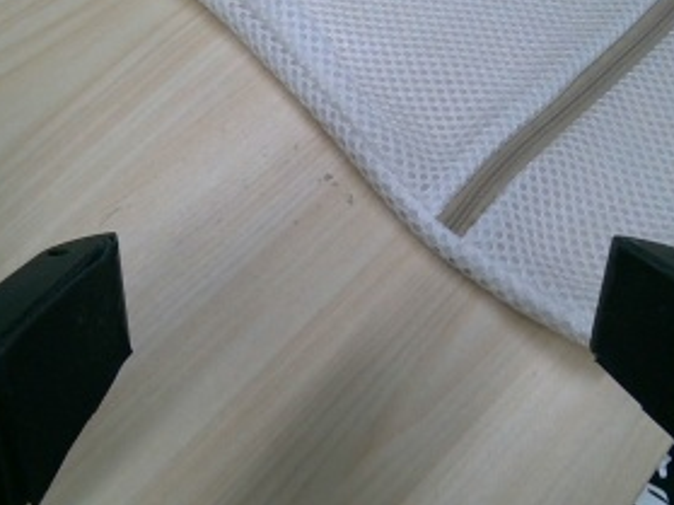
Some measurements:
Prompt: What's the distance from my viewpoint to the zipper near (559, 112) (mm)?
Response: It's about 196 mm away.

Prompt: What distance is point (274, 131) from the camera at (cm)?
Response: About 18.9 cm.

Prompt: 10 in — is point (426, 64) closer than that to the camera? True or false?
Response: True.

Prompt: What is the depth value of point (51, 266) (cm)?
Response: About 7.9 cm.

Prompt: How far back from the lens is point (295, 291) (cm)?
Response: It's roughly 17.0 cm from the lens.

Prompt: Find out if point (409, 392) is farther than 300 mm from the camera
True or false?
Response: False.

